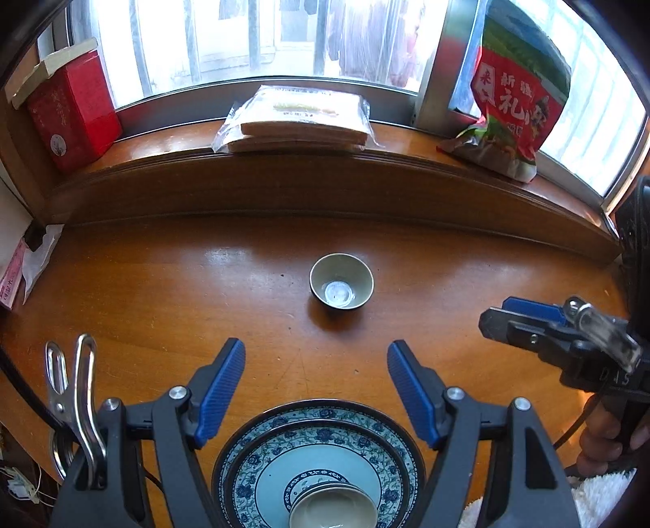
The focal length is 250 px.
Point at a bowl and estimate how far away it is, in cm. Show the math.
Pixel: (341, 281)
Endpoints: (309, 281), (373, 281)
Size in pixels = 373 − 309 = 64 px
True size ≈ 6.1 cm
Distance = focal length × true size / size in pixels = 250 × 6.1 / 64 = 23.8 cm
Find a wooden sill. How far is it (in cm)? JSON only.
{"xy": [136, 178], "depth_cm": 24.8}
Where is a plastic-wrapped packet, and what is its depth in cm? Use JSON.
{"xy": [280, 116], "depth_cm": 21.3}
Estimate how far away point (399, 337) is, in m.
0.238
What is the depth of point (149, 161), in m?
0.239
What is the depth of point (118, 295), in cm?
23.8
